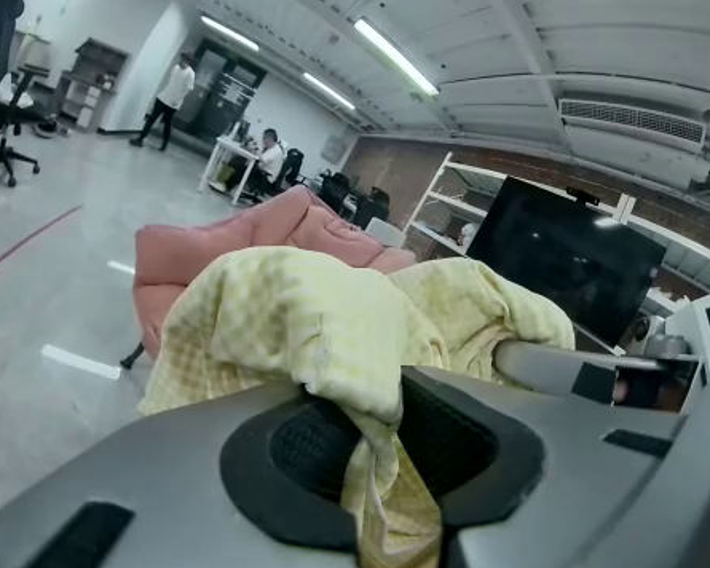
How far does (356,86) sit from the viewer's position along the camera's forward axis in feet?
12.799

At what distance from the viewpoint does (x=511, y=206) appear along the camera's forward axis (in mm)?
1496

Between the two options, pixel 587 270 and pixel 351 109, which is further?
pixel 351 109

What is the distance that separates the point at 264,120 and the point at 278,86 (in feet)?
2.692

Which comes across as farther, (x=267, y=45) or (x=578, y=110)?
(x=267, y=45)

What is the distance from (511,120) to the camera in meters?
2.310

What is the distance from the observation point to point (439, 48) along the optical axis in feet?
5.893

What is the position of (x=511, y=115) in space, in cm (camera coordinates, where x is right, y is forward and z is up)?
(198.4, 222.4, 210.8)

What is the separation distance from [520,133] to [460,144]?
3.217ft

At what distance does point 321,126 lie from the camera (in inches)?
187.86

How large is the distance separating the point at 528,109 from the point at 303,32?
3.649m

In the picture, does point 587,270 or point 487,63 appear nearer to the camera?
point 587,270

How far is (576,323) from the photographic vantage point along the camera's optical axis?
45.74 inches

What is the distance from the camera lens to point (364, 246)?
928mm

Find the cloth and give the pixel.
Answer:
(375, 471)

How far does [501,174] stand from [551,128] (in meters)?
1.140

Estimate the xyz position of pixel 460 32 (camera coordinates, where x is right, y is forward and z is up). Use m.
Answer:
(0.976, 1.421, 2.386)

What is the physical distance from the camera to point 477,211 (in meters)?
2.104

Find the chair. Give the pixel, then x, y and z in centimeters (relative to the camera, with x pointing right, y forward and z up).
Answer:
(209,249), at (-48.3, 73.7, 10.3)
